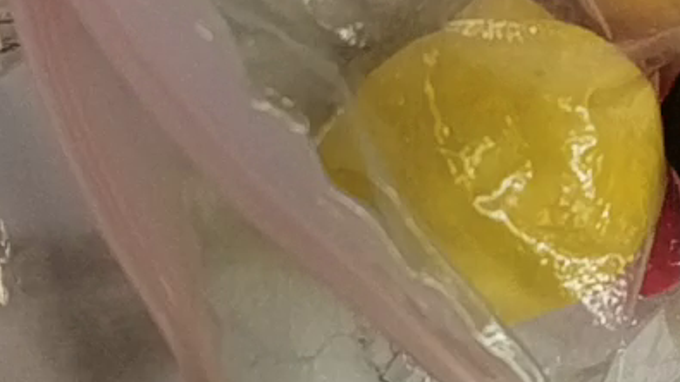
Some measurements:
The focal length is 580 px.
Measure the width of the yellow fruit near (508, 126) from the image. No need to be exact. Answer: roughly 0.06 m
